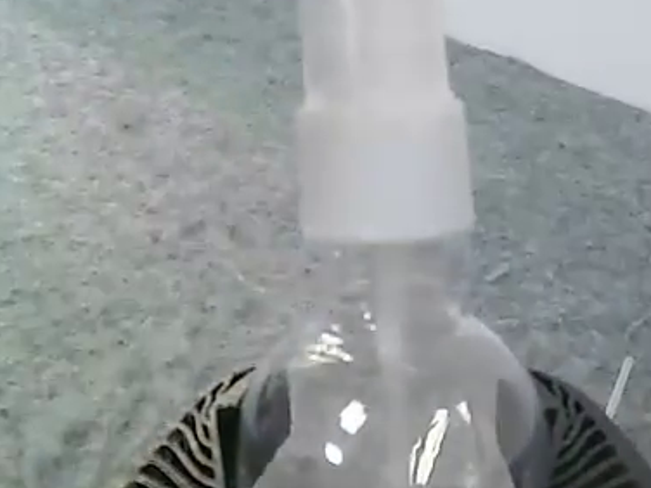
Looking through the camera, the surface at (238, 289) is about 0.339 m away.
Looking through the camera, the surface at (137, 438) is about 0.281 m away.
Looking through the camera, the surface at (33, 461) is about 0.277 m away.
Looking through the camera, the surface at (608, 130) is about 0.433 m away.
